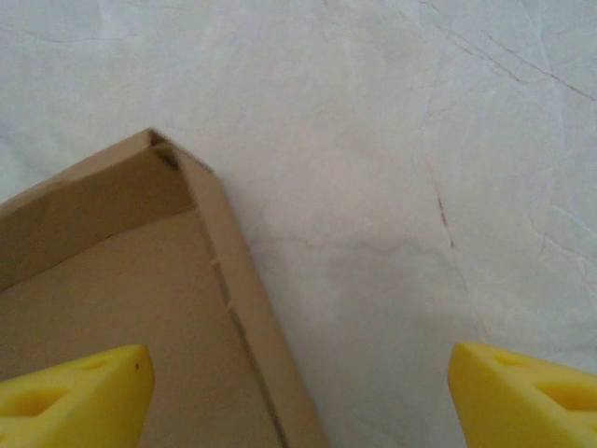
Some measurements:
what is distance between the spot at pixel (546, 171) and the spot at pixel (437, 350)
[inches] 2.7
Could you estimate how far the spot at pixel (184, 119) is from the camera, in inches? 5.7
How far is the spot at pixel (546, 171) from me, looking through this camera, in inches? 4.6
